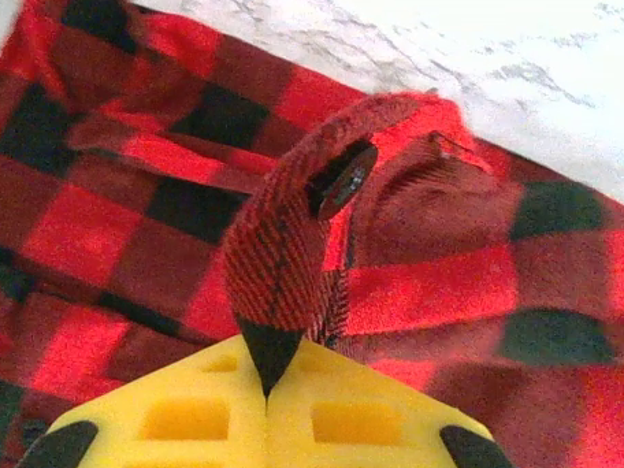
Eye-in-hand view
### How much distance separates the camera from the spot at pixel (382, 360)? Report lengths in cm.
25.6

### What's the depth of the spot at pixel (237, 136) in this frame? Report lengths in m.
0.267

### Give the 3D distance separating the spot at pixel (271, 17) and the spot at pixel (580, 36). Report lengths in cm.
18.6

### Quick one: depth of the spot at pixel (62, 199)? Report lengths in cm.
24.3

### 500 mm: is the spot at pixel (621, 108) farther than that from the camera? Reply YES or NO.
NO.

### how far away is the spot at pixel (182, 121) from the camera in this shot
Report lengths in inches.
10.3

